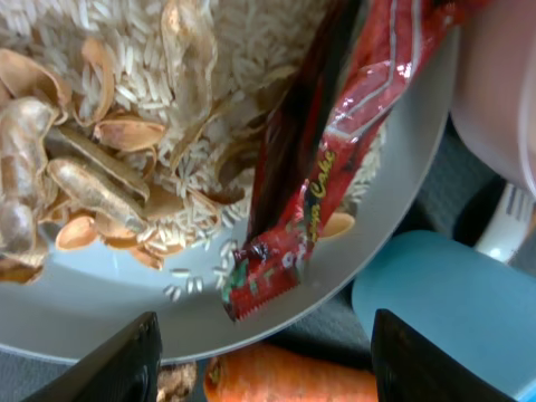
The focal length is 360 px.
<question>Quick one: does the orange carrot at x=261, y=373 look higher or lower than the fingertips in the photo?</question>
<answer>lower</answer>
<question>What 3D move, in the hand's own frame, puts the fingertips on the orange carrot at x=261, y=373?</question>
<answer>left: 0.2 centimetres / down: 5.4 centimetres / forward: 3.0 centimetres</answer>
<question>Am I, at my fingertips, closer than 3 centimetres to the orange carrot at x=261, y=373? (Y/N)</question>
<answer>N</answer>
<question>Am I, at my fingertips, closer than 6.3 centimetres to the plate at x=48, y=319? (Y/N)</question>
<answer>N</answer>
